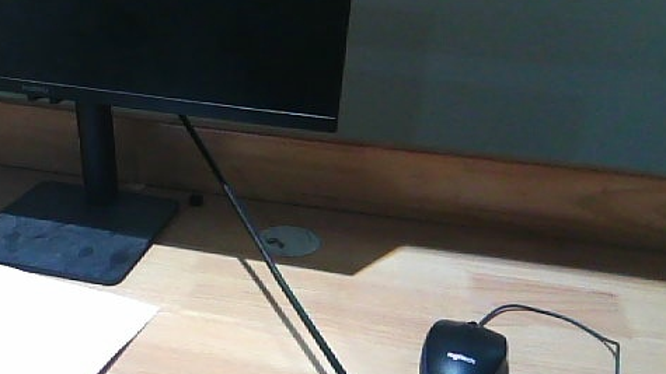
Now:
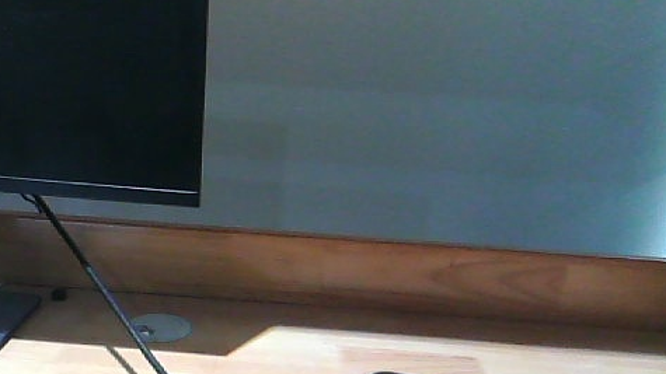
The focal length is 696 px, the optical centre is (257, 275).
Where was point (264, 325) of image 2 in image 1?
[394, 244]
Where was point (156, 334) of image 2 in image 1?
[286, 247]
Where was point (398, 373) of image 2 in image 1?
[530, 307]
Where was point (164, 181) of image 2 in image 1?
[303, 106]
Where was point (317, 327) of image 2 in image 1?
[448, 249]
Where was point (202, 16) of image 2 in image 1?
out of view
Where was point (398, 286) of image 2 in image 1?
[540, 210]
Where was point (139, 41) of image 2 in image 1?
out of view
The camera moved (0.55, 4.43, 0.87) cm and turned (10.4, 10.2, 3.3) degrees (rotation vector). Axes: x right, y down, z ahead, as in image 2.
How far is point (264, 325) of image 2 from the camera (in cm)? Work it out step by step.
Same point in image 1: (394, 244)
Lens distortion: small
Without the rotation = (394, 244) rotated by (-10.4, -10.2, -3.3) degrees = (270, 366)
Disparity in y = 366 - 325 = 41 px
Pixels from centre = 366 - 275 = 91 px
Depth = (focal length × move down - pixels from centre × move ahead) / disparity = (696 × 4.43 - 91 × 0.87) / 41 = (3083.28 - 79.17) / 41 = 3004.11 / 41 = 73.3 cm
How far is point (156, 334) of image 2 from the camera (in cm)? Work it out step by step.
Same point in image 1: (286, 247)
Lens distortion: small
Without the rotation = (286, 247) rotated by (-10.4, -10.2, -3.3) degrees = (163, 377)
Disparity in y = 377 - 334 = 43 px
Pixels from centre = 377 - 275 = 102 px
Depth = (focal length × move down - pixels from centre × move ahead) / disparity = (696 × 4.43 - 102 × 0.87) / 43 = (3083.28 - 88.74) / 43 = 2994.54 / 43 = 69.6 cm
